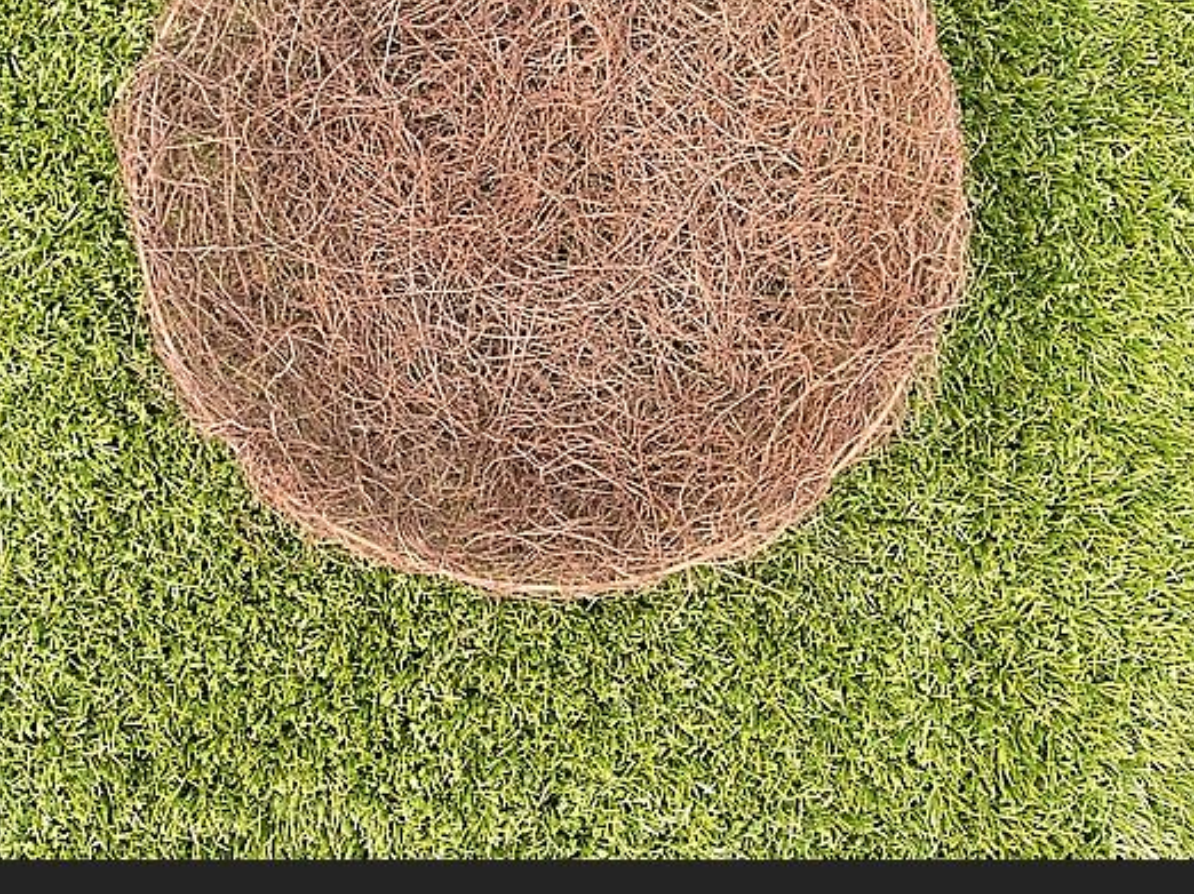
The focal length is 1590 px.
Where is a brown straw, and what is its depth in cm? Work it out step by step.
Pixel: (545, 179)
Opposite edges: (126, 172), (957, 186)
Apparent span = √((957 − 126)² + (186 − 172)²) = 831 px
Actual span ≈ 35.0 cm
Distance from the camera = focal length × actual span ÷ apparent span = 1590 × 35.0 ÷ 831 = 67.0 cm
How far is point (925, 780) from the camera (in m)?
0.831
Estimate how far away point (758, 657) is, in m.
0.831
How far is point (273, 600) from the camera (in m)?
0.829
